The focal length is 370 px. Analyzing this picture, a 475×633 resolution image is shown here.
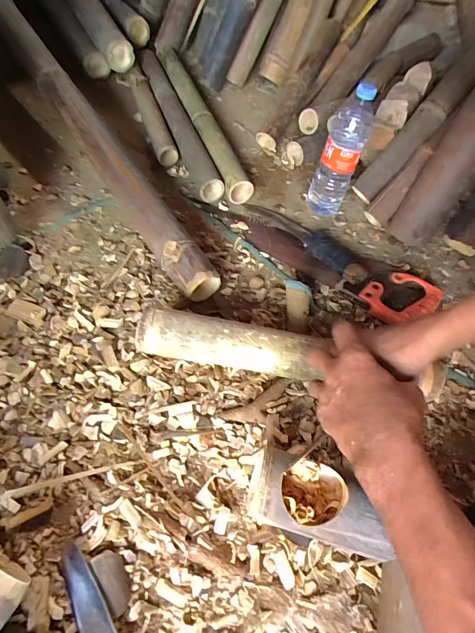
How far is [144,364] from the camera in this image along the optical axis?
0.531 meters

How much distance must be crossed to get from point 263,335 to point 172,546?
268 mm

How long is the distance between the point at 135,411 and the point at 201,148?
1.853 ft

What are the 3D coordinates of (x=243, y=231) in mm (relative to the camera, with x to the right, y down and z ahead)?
(12, -162, 713)

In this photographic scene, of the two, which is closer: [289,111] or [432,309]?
[432,309]

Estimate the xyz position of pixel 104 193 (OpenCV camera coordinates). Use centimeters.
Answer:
(-26.5, -24.6, 74.4)

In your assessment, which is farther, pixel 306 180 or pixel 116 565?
pixel 306 180

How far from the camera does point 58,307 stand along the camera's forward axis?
1.909ft

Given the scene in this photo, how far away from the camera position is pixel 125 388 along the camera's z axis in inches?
20.00

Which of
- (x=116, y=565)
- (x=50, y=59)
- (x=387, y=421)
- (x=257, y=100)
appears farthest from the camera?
(x=257, y=100)

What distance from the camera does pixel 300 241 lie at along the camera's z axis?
70.4cm

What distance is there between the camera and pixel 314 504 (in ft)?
1.410

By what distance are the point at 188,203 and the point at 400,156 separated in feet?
1.398

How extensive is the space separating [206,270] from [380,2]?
3.326 ft

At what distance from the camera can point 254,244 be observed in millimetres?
696

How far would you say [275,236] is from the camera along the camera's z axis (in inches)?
27.88

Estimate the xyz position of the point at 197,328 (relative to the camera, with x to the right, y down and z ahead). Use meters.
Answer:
(-0.054, 0.017, 0.503)

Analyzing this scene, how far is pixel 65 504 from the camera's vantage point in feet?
1.423

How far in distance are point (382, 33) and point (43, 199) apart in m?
0.928

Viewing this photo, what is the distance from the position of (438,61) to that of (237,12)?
0.533 metres

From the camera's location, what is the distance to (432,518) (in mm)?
245

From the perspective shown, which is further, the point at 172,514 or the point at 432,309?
the point at 432,309

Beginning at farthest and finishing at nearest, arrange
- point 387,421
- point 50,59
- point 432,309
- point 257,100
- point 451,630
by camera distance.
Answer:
point 257,100
point 50,59
point 432,309
point 387,421
point 451,630
